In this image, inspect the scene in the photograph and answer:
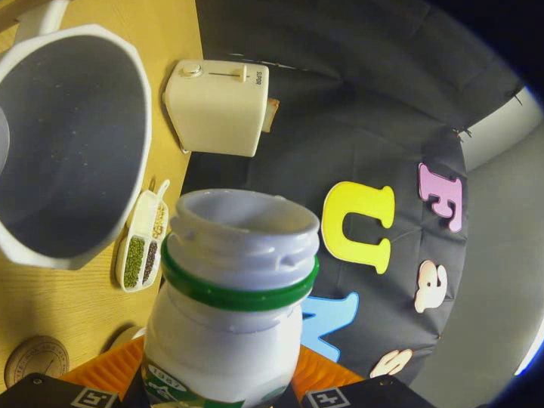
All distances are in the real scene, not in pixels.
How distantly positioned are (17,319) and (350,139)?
106.5 cm

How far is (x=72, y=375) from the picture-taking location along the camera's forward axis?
50 mm

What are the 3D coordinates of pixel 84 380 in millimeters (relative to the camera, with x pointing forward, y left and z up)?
(51, 70, -79)

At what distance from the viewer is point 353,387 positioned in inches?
2.55

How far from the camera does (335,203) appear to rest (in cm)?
82.6

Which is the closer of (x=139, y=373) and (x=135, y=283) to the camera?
(x=139, y=373)

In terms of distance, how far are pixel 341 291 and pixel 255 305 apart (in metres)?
0.771

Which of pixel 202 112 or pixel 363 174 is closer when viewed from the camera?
pixel 202 112

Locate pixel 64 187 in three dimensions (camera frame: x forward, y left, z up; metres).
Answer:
(0.077, 0.085, 0.012)

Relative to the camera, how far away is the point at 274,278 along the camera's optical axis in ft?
0.202

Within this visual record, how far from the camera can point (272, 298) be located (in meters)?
0.061

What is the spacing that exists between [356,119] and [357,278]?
736 mm

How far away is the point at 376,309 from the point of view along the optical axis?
0.750 m

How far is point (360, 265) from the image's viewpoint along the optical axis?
0.781 metres

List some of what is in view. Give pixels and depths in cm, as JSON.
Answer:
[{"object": "bottle", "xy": [227, 319], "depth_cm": 5.9}]

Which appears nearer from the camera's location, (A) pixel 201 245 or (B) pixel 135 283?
(A) pixel 201 245

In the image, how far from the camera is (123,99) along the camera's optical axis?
0.251ft

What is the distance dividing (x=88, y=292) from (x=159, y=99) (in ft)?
1.168
